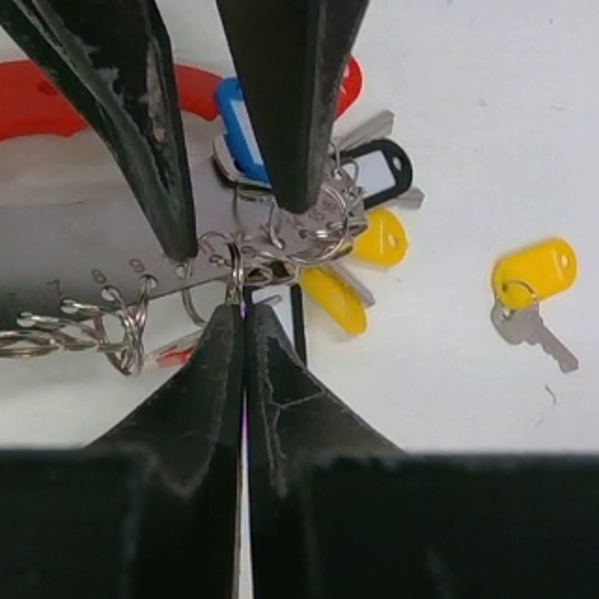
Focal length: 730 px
Looking at the picture, what's the actual width of the yellow-tagged key @ (x=540, y=271)? 0.022 meters
